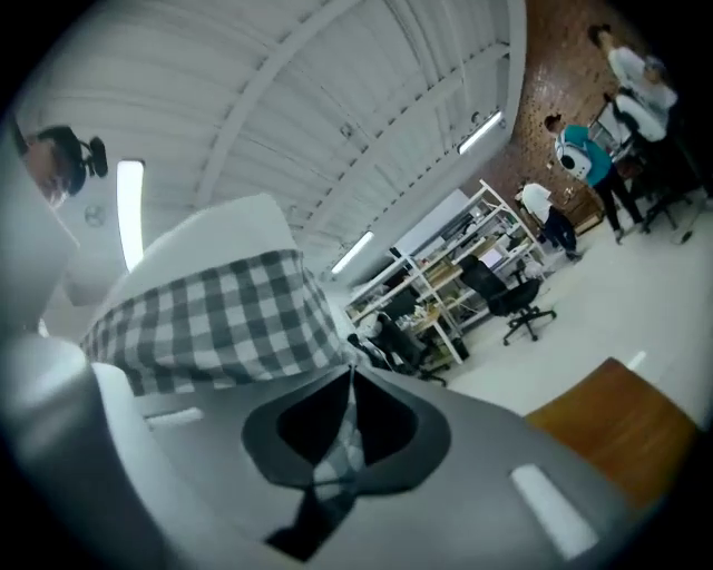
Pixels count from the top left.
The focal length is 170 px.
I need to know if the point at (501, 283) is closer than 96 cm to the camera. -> nope
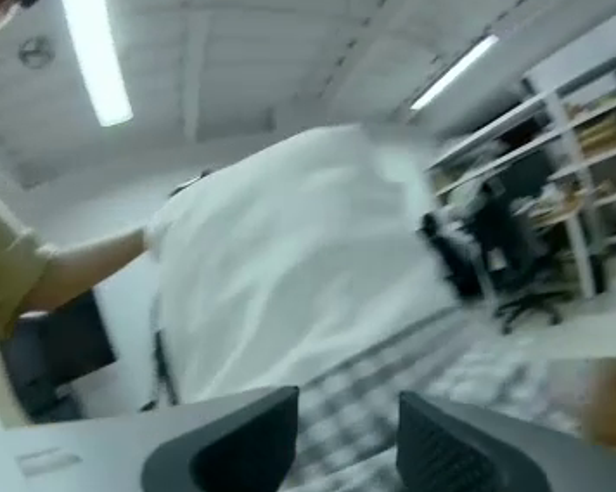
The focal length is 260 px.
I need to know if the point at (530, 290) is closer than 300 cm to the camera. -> yep
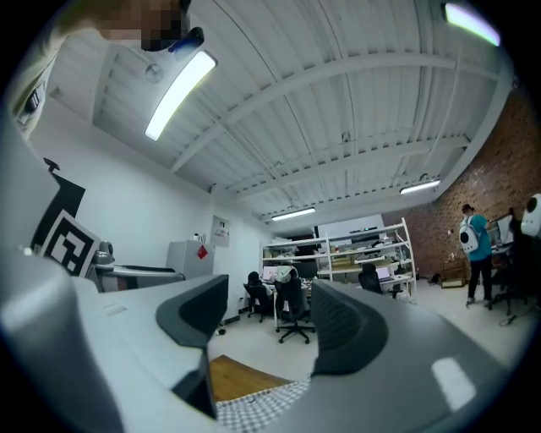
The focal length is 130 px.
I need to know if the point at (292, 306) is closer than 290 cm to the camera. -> yep
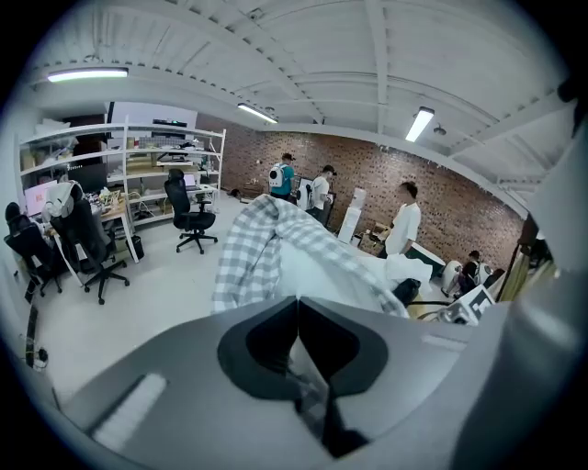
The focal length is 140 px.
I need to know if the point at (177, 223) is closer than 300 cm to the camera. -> yep
